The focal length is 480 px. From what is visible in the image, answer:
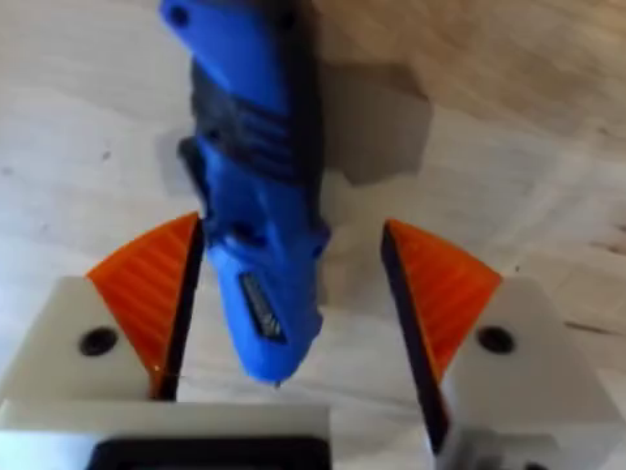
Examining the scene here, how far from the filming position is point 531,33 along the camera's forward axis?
0.181m

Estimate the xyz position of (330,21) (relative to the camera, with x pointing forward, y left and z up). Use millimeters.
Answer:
(176, -6, 79)

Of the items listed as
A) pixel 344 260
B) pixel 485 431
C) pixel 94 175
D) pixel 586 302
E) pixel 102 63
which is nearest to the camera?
pixel 485 431

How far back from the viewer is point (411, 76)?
19.1 cm

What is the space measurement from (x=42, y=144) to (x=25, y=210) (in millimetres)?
44

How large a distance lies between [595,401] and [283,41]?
125 mm

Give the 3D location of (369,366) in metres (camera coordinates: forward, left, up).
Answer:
(0.327, -0.038, -0.089)

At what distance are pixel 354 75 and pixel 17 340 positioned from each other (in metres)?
0.272

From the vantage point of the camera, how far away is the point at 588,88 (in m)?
0.196

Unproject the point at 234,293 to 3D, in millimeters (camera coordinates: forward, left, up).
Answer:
(214, 36, -26)

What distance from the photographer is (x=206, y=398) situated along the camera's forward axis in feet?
1.170

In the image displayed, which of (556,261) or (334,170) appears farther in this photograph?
(556,261)

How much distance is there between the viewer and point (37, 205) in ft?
0.751

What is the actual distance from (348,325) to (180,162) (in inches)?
5.75

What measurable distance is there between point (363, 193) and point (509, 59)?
8.2cm

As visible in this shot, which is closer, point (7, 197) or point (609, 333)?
point (7, 197)

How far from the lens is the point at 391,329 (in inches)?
11.82

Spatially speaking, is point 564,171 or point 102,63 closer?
point 102,63

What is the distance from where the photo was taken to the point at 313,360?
1.059ft

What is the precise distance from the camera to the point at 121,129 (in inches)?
7.98

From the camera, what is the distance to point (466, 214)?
23.9cm

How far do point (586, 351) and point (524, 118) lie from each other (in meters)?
0.190

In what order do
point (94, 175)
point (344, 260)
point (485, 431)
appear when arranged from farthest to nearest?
point (344, 260)
point (94, 175)
point (485, 431)
